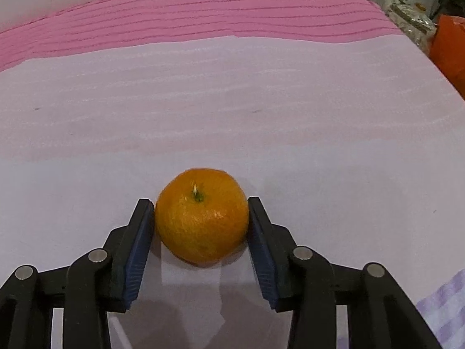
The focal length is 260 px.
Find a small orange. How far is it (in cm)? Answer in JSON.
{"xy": [201, 216], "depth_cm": 9.7}
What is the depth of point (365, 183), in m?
0.13
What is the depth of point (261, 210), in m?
0.11
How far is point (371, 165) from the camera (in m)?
0.14
